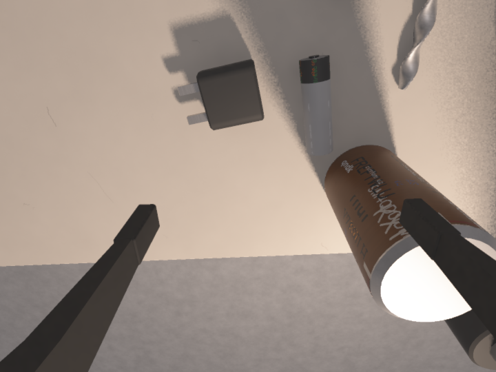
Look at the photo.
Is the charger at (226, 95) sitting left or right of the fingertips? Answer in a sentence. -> Relative to my fingers, the charger at (226, 95) is on my left.
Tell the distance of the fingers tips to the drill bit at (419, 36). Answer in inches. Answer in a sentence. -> The drill bit at (419, 36) sits 7 inches from the gripper's fingertips.
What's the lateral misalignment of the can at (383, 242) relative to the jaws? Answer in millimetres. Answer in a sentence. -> I need to move sideways to line up with the can at (383, 242), and the move is 57 millimetres right.
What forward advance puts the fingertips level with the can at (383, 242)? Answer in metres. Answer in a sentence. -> Counting only the direction the gripper points, the can at (383, 242) is ahead of the jaw tips by 0.02 metres.
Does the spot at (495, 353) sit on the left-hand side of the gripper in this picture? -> Nope
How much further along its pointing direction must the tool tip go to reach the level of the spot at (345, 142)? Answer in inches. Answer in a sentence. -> To be level with the spot at (345, 142), the gripper must still advance 5 inches.
